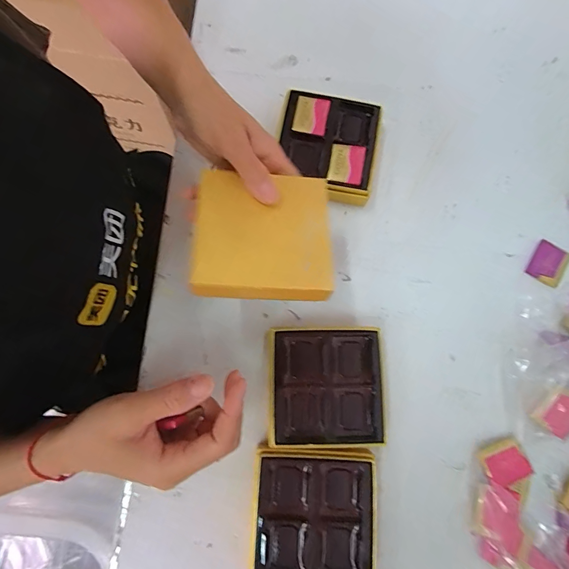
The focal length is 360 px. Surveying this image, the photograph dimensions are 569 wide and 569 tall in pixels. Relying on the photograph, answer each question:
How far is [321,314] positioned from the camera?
346 millimetres

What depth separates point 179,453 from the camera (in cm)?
23.3

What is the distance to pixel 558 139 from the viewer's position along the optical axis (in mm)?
381

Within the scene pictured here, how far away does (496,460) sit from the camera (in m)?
0.311

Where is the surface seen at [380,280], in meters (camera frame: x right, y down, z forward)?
(0.094, -0.004, 0.353)

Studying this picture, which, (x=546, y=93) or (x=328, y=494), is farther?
(x=546, y=93)

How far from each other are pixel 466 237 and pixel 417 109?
0.488 feet

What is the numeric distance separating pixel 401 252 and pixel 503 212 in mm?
116

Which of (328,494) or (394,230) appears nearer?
(328,494)

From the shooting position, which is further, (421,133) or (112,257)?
(421,133)

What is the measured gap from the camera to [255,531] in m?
0.284

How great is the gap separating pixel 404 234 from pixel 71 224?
0.383m

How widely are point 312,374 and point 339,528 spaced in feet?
0.397

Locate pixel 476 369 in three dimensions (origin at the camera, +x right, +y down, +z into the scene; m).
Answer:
(0.177, 0.079, 0.334)

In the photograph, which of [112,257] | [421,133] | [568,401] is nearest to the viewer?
[112,257]

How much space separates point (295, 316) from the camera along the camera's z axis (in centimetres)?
34.3

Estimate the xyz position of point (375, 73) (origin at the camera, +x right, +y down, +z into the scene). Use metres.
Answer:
(0.100, -0.231, 0.398)

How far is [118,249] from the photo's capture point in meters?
0.288

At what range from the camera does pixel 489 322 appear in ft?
1.123

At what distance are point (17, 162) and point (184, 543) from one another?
422mm

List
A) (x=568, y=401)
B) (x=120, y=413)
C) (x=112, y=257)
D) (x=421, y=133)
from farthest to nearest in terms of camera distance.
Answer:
(x=421, y=133), (x=568, y=401), (x=112, y=257), (x=120, y=413)

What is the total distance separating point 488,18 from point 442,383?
0.417 meters

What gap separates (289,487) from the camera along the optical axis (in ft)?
0.963
